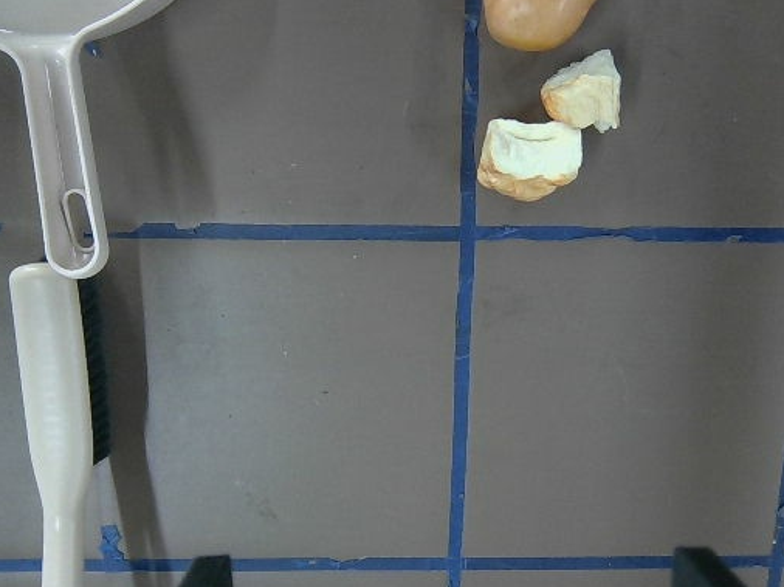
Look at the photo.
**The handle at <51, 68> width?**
roughly 2.9cm

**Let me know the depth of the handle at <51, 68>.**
Maybe 37.4cm.

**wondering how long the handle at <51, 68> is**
I make the handle at <51, 68> about 12.4cm.

